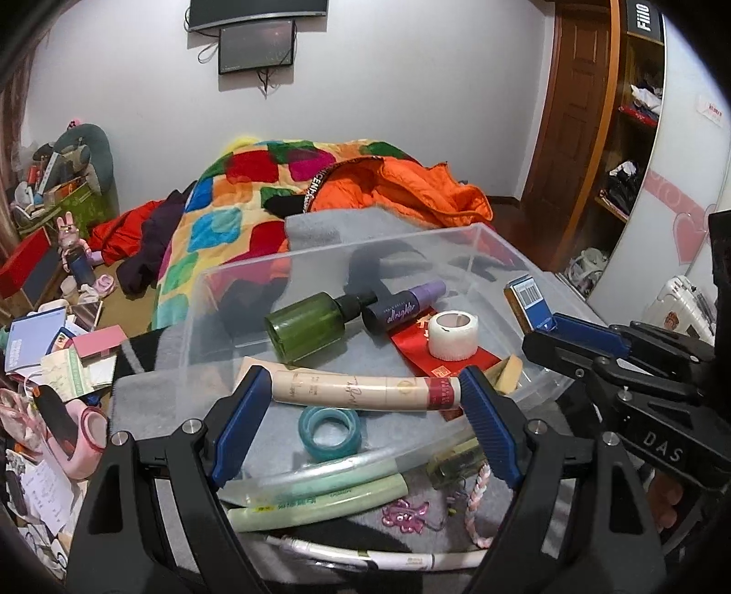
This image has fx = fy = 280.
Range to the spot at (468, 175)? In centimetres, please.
About 197.9 cm

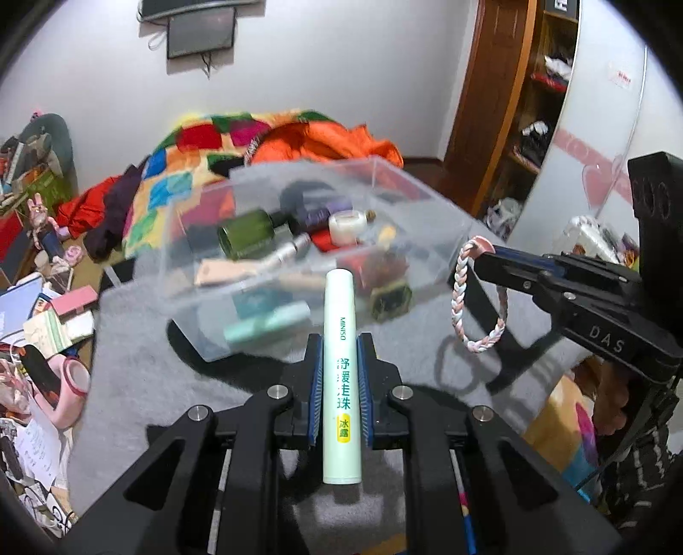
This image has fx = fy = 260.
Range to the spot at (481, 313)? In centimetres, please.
About 23.7 cm

